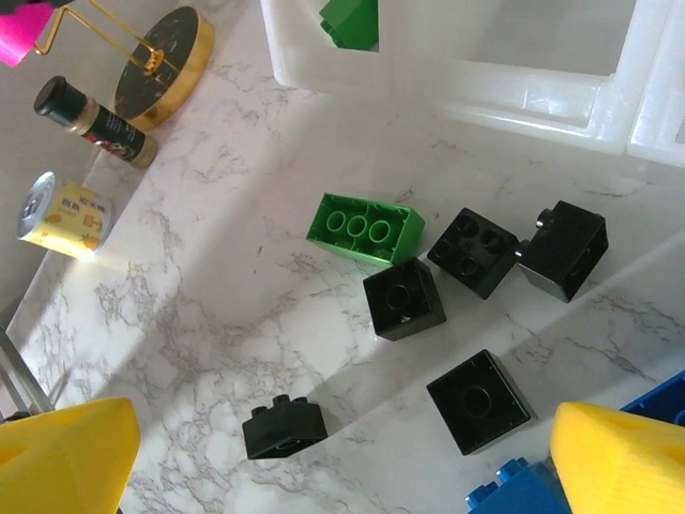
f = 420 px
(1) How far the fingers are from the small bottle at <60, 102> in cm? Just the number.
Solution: 42
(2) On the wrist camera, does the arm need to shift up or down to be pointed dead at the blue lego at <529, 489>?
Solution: down
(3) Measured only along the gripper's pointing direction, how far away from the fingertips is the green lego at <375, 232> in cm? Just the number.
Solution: 15
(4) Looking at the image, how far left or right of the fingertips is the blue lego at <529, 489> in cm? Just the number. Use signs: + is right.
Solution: 6
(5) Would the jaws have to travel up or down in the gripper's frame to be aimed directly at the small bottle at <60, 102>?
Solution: up
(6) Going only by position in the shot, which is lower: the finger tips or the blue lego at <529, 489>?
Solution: the blue lego at <529, 489>
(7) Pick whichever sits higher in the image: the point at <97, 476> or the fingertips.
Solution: the fingertips
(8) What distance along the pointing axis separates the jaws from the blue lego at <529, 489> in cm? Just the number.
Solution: 3
